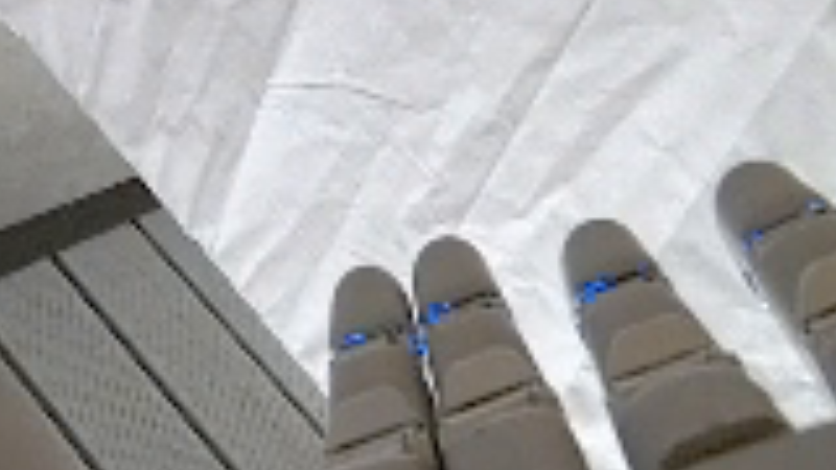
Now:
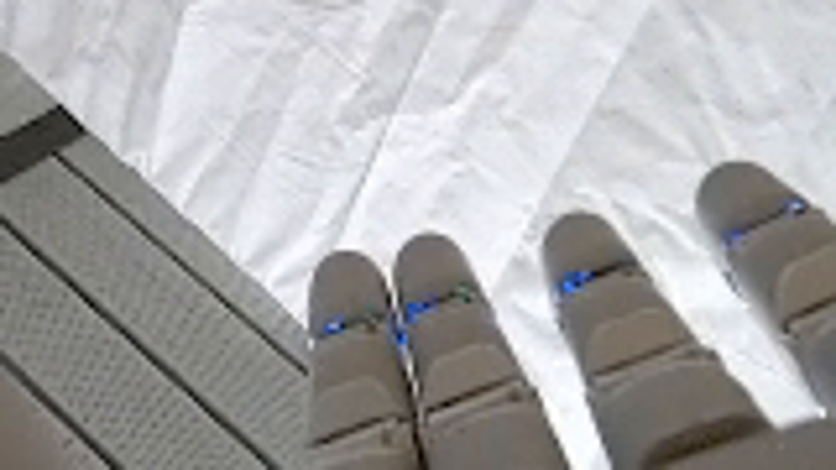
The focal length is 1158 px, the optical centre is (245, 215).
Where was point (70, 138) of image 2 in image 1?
[146, 208]
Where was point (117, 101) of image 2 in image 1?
[190, 175]
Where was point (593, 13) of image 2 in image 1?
[674, 144]
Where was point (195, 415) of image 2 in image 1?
out of view
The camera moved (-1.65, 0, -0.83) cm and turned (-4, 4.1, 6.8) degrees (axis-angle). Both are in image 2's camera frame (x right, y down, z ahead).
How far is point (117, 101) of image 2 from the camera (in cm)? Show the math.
In image 1: (190, 175)
Lens distortion: small, but non-square pixels can throw off triangulation
Depth ≈ 102.4 cm
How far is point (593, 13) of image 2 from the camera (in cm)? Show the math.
In image 1: (674, 144)
Lens distortion: small, but non-square pixels can throw off triangulation
Depth ≈ 74.3 cm
